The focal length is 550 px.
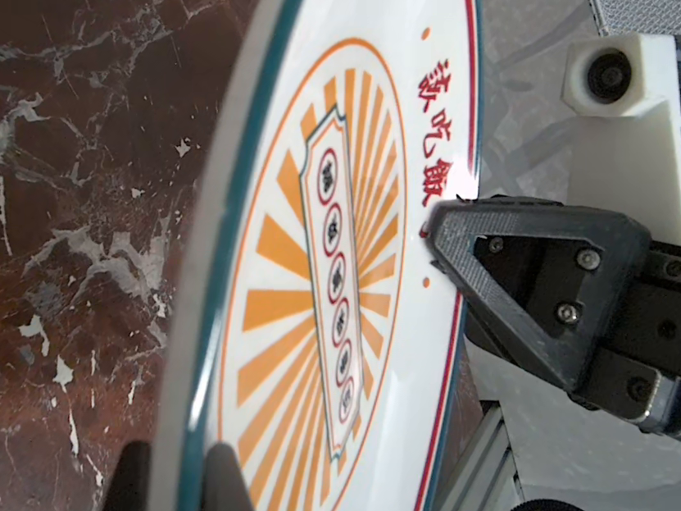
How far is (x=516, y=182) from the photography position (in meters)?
0.703

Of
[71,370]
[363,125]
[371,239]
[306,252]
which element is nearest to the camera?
[306,252]

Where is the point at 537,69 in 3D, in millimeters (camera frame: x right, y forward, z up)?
(210, 670, 198)

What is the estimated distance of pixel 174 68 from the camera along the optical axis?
12.63 inches

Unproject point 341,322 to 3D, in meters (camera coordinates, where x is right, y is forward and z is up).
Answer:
(-0.001, 0.163, -0.017)

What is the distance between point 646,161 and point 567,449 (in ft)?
1.781

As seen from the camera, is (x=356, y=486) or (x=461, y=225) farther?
(x=461, y=225)

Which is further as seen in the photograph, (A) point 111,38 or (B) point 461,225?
(A) point 111,38

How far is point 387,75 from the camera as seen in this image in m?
0.162

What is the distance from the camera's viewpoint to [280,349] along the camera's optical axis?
12.3cm

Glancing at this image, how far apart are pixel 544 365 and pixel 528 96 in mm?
499

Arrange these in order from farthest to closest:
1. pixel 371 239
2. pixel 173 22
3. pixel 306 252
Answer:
pixel 173 22 → pixel 371 239 → pixel 306 252

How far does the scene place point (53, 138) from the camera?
23.6 centimetres

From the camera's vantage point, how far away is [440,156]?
0.211m

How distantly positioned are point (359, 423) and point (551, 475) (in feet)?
2.089

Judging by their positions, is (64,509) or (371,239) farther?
(64,509)

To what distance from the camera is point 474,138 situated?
0.729 ft

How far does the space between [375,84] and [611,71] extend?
0.489 ft

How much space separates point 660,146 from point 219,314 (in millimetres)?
243

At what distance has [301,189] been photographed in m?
0.124

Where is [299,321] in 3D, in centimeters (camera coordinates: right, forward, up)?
(-1.0, 13.3, -1.4)

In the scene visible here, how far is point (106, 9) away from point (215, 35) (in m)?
0.098

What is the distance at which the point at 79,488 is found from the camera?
234mm
